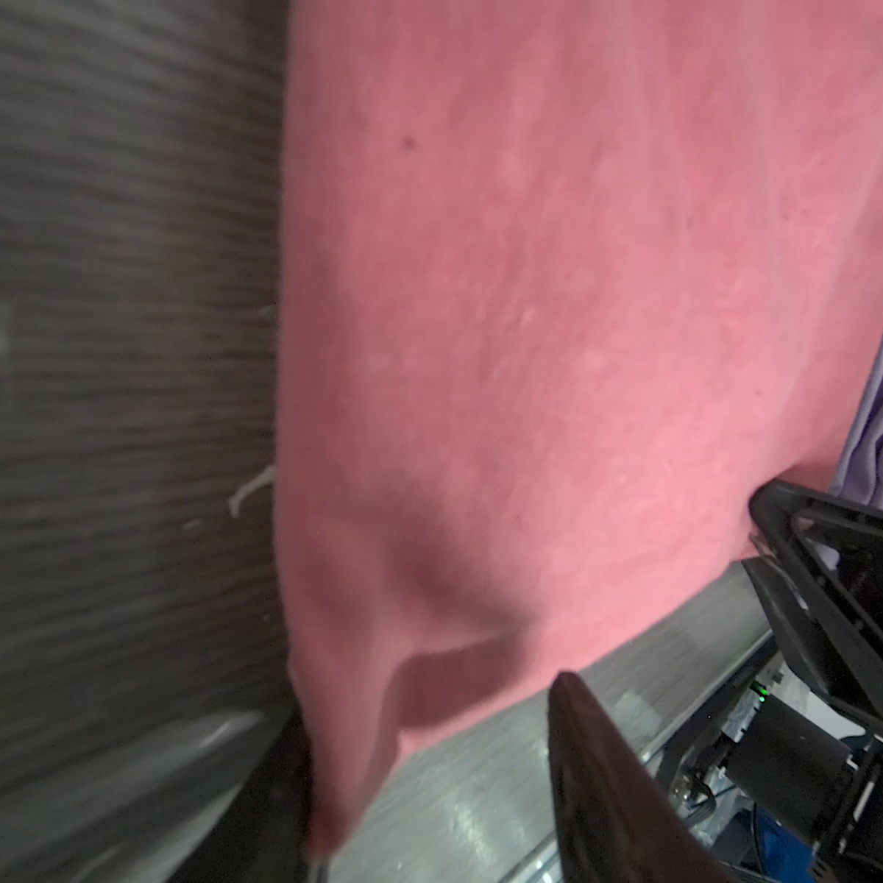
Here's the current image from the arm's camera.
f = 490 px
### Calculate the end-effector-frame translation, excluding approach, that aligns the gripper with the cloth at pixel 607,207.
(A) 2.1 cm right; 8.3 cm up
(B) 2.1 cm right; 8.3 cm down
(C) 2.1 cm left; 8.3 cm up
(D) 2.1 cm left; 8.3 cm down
A

